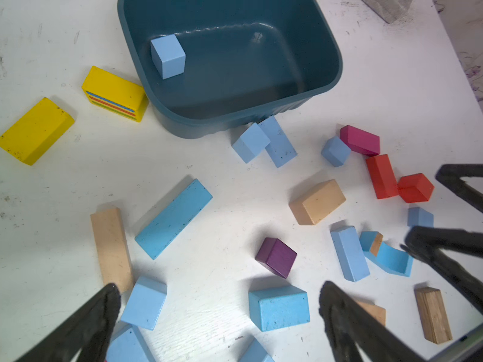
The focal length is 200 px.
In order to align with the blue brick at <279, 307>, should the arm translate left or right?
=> right
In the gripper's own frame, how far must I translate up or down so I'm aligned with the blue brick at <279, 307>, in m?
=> 0.119 metres down
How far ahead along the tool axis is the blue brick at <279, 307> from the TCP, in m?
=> 0.069 metres
